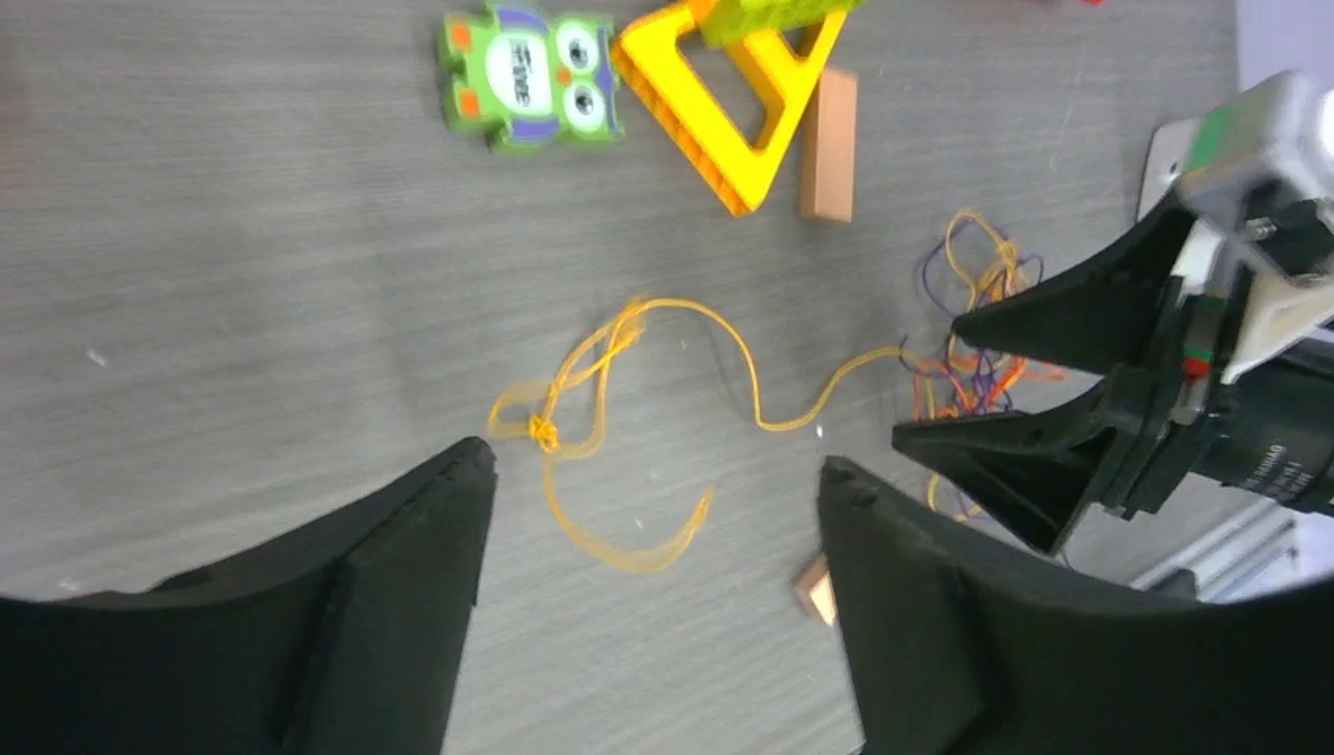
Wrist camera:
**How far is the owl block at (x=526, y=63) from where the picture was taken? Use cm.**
approximately 26.3 centimeters

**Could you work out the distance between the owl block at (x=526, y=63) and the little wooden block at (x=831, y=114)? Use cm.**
approximately 16.2 centimeters

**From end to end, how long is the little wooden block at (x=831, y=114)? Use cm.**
approximately 7.7 centimeters

